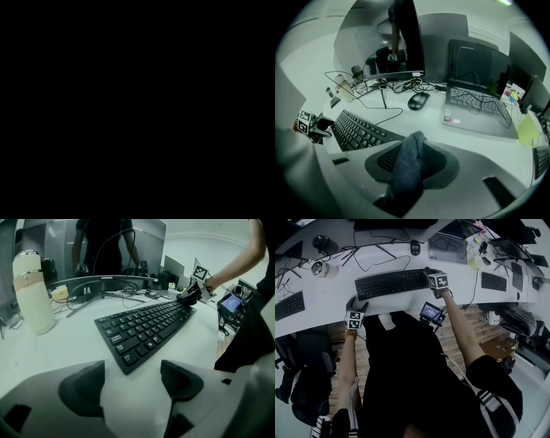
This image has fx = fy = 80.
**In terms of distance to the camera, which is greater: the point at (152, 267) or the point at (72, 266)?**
Of the point at (152, 267) and the point at (72, 266), the one sitting further away is the point at (152, 267).

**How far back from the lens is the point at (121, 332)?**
From the lens, the point at (121, 332) is about 12.0 cm away.

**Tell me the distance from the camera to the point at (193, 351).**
The distance between the lens and the point at (193, 351) is 14.4 cm.

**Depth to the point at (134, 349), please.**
The range from the camera to the point at (134, 349) is 11.0 cm.

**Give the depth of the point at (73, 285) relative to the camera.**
The distance between the lens and the point at (73, 285) is 21.2 cm.

